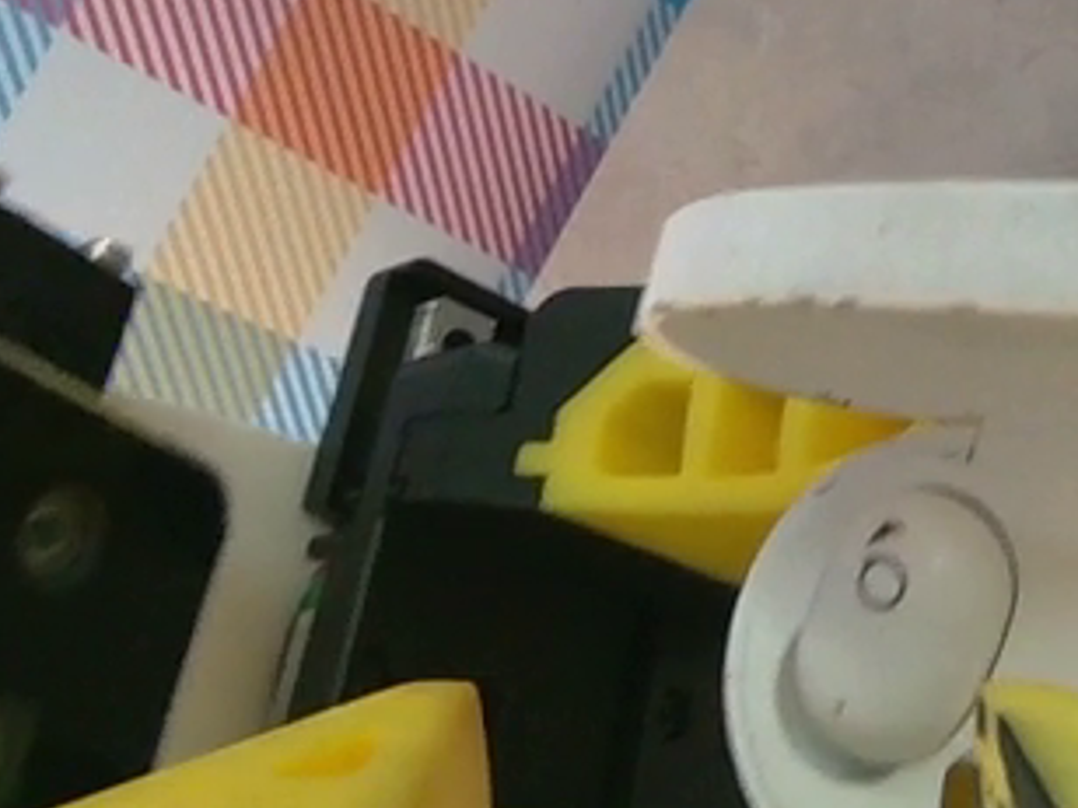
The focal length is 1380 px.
1. Before I go further, how long is the white earbud near (904,631)? Answer in a sentence.
It measures roughly 22 mm.
2. The white earbud near (904,631) is how far from the camera? Tell me briefly.
Depth: 108 mm.
3. how wide the white earbud near (904,631) is? Tell me briefly.
About 16 mm, judging by the image.
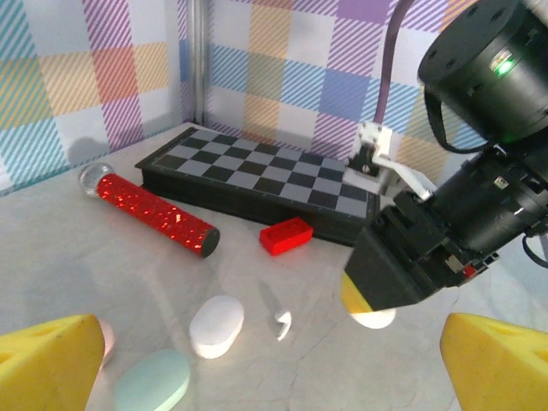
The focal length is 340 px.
4. Before I go further, how long is the white charging case near (216,325)? Answer in a sentence.
It measures roughly 61 mm.
5. The white charging case near (216,325) is how far from the camera? Tell me briefly.
Depth: 302 mm.
6. how wide the white charging case near (216,325) is? Tell me briefly.
About 42 mm, judging by the image.
